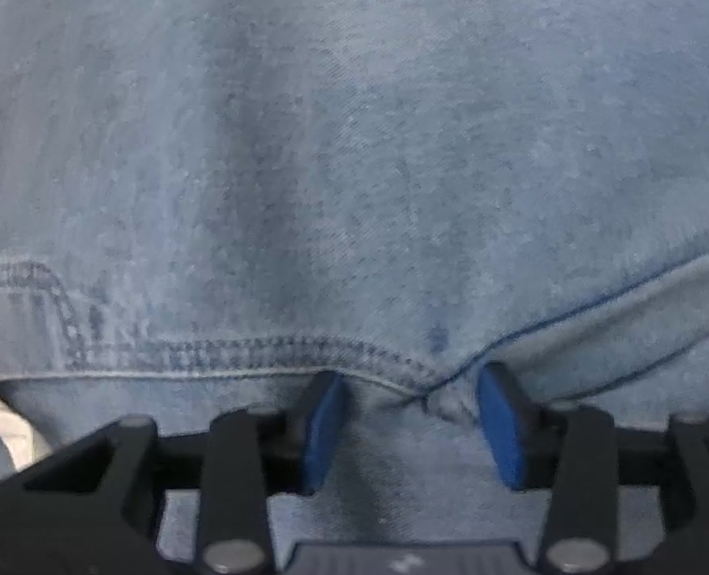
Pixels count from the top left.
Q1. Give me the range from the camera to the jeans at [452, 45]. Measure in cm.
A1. 15.1 centimetres.

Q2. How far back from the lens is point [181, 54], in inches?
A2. Roughly 6.6 inches from the viewpoint.

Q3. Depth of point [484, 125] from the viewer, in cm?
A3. It's about 14.9 centimetres away.

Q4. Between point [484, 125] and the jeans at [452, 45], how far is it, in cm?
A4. About 2.5 centimetres, straight-line.

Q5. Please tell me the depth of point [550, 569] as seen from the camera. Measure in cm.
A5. About 5.9 centimetres.

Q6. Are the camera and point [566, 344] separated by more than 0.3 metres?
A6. No

